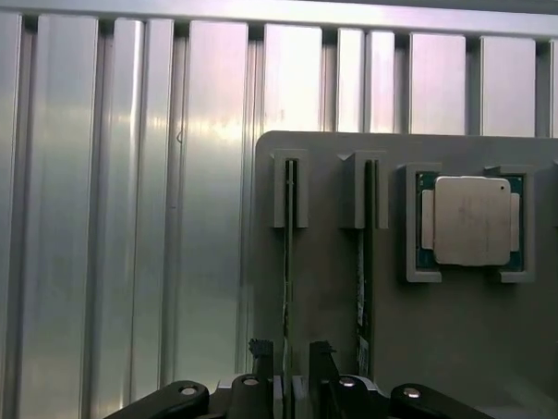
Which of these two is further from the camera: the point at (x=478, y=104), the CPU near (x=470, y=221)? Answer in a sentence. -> The point at (x=478, y=104) is more distant.
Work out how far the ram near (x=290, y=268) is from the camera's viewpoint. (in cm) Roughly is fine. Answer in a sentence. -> It's roughly 17 cm from the lens.
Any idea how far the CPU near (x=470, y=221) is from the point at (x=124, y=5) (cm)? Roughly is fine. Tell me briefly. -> Roughly 21 cm in a straight line.
